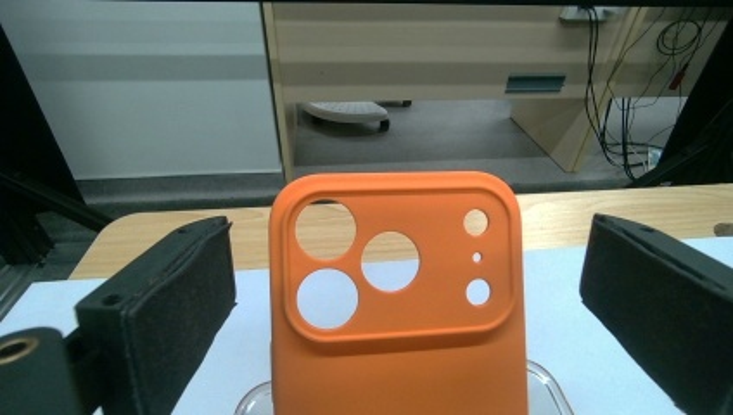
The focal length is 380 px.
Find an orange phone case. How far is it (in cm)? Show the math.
Pixel: (401, 303)
Opposite edges: (271, 296), (523, 292)
Span in the image = sqrt((523 - 271)**2 + (296 - 292)**2) = 252 px
True span ~ 7.4 cm
Depth = focal length * true span / span in the image = 380 * 7.4 / 252 = 11.2 cm
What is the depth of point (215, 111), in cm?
122.1
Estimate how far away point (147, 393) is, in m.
0.062
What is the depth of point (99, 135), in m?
1.220
